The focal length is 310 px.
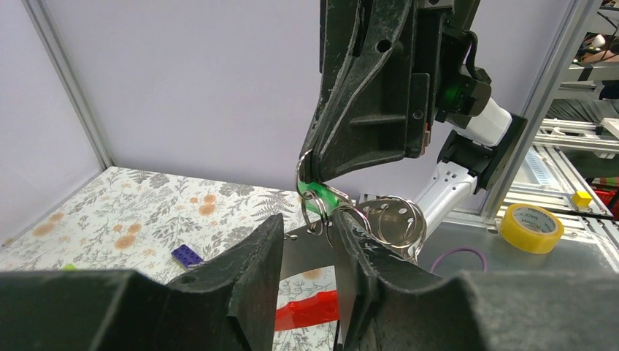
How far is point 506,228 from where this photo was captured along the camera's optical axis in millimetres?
664

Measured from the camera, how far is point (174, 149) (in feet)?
2.715

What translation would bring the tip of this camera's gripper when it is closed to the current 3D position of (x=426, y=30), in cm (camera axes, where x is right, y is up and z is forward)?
(7.0, 10.6, 3.3)

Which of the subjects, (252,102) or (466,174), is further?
(252,102)

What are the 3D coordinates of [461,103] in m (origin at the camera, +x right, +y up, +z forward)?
(0.139, 0.069, 0.288)

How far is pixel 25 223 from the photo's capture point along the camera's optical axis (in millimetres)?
706

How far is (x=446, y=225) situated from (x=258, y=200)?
44.3 centimetres

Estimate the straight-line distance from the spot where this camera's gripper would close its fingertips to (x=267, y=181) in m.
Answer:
0.685

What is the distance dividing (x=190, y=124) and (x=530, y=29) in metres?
0.716

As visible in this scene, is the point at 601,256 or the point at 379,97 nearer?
the point at 379,97

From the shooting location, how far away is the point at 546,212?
670 millimetres

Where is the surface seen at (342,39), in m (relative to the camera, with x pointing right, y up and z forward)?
(0.018, 0.078, 0.174)

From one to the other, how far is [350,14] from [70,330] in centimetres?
18.4

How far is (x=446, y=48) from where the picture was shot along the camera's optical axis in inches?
10.51

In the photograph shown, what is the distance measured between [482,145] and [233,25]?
503mm

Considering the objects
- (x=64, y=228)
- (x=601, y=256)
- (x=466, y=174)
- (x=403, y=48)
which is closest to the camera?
(x=403, y=48)

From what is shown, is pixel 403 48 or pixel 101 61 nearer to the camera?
pixel 403 48

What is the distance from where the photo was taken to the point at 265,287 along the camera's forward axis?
94 millimetres

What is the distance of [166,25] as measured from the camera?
0.640m

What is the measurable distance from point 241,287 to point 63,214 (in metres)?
0.875

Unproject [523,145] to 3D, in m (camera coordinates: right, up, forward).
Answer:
(0.411, 0.065, 0.602)

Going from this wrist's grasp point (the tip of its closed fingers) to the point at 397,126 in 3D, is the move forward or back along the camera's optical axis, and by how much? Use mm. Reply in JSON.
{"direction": "forward", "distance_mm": 36}

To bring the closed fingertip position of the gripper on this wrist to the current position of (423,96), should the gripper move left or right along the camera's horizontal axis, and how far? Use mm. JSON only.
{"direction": "right", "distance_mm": 67}

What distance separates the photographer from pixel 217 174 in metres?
0.848

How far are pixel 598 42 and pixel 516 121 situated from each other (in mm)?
382

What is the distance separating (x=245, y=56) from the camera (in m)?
0.645

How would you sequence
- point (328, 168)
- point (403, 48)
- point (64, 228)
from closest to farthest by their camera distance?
point (328, 168) → point (403, 48) → point (64, 228)
